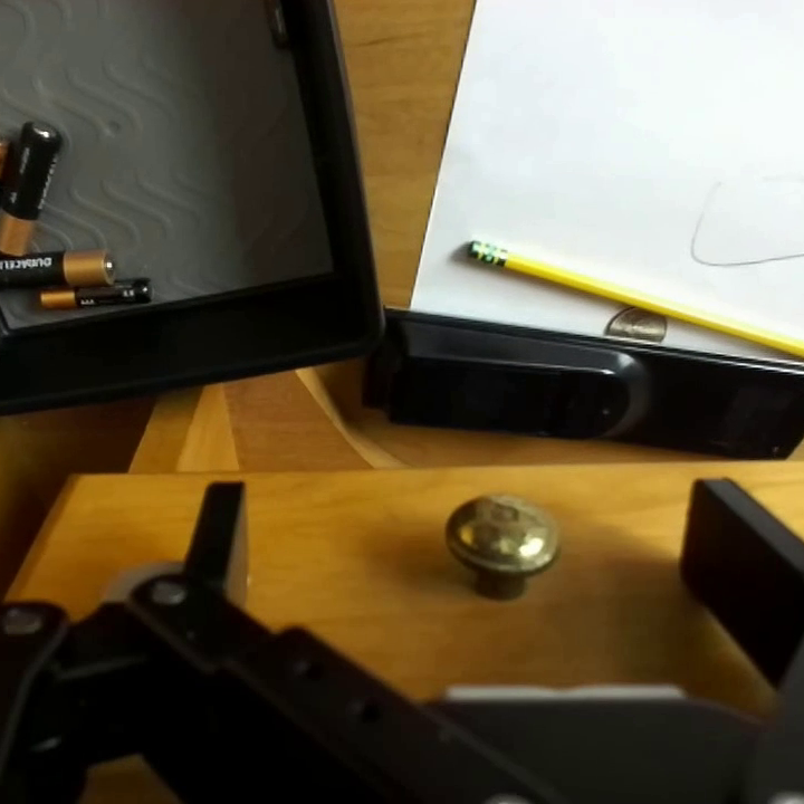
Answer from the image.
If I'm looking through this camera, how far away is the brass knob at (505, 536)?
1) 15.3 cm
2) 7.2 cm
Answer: 1) 15.3 cm
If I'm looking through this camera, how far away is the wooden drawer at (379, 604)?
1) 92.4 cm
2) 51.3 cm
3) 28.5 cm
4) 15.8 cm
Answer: 4) 15.8 cm
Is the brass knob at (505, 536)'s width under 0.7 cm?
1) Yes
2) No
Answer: 2) No
